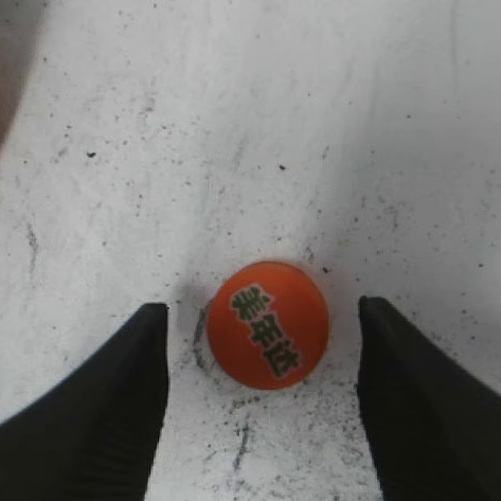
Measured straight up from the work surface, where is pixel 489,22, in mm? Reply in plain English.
Its height is 0 mm.
